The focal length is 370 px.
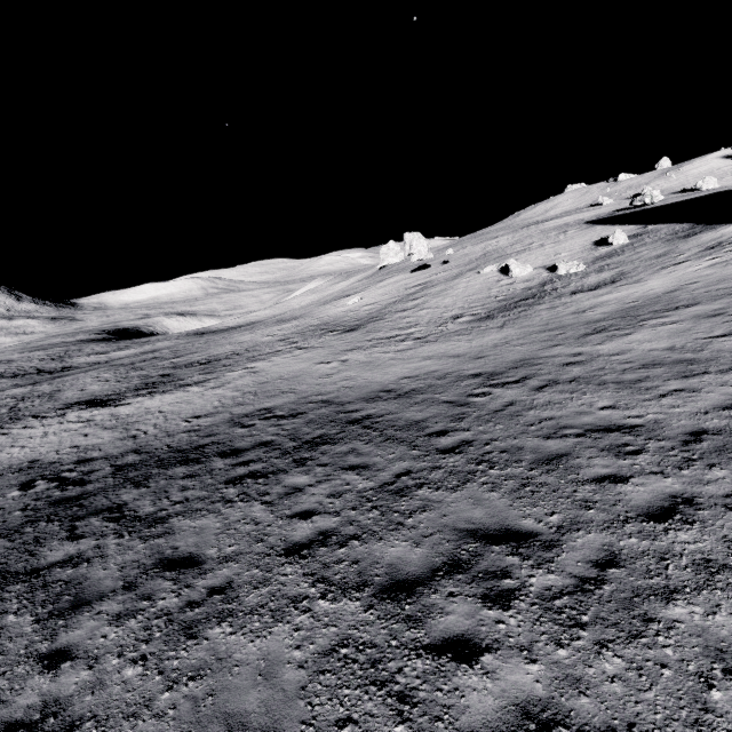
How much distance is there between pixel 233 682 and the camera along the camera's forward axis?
445cm

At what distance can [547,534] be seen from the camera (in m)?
5.57

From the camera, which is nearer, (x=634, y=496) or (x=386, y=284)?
(x=634, y=496)

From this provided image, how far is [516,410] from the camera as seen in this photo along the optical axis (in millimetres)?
10008

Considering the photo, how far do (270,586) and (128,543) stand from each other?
427cm

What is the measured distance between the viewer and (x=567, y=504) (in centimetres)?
607

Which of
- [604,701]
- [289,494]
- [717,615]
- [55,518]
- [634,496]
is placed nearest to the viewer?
[604,701]

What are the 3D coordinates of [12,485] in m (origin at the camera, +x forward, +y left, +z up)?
(13.44, 13.00, -4.39)

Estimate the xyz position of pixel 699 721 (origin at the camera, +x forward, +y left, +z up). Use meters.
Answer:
(3.17, -2.89, -3.08)

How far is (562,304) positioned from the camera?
1958cm

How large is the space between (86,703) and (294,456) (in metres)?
6.42

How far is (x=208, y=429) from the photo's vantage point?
49.8 ft

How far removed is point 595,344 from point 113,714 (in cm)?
1497

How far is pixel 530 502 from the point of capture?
6344 mm

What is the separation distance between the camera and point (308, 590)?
18.3 feet

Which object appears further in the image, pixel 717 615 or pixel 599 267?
pixel 599 267

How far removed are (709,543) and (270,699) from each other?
19.0ft

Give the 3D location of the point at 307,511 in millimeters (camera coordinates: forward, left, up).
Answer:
(7699, 1239, -3068)

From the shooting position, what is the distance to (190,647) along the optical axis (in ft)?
16.6

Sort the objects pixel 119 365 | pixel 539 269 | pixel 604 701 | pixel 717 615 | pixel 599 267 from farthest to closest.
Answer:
pixel 119 365 > pixel 539 269 > pixel 599 267 > pixel 717 615 > pixel 604 701

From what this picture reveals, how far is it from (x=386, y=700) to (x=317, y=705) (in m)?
0.76

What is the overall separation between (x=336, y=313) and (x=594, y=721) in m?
41.0

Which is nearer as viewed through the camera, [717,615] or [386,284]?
[717,615]
